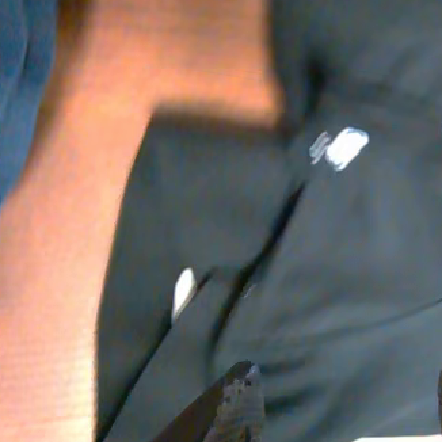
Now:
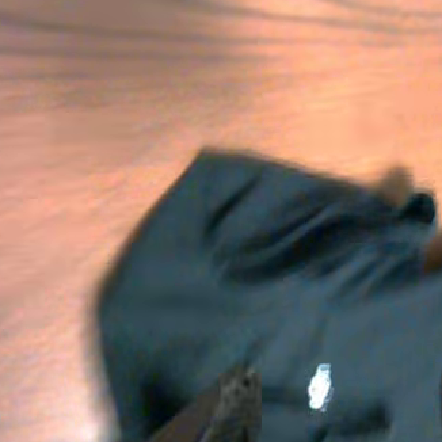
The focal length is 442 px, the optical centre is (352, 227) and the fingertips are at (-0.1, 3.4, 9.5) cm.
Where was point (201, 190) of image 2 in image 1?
out of view
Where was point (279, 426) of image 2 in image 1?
[414, 133]
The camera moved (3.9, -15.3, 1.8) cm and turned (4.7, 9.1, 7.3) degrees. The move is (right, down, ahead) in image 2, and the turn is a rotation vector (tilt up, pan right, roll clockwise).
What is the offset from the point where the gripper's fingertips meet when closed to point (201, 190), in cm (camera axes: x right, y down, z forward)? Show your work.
Same point in image 1: out of view, so can't triangulate
Estimated depth ≈ 25.7 cm
Right of the camera = (x - centre x) · depth / focal length = (201 - 352) · 25.7 / 442 = -8.8 cm
Down from the camera = (y - centre y) · depth / focal length = (190 - 227) · 25.7 / 442 = -2.2 cm
Offset = (right, down, depth) - fingertips = (-8.8, -2.2, 25.7) - (-0.1, 3.4, 9.5) = (-8.7, -5.6, 16.2) cm
Between the fingers? no
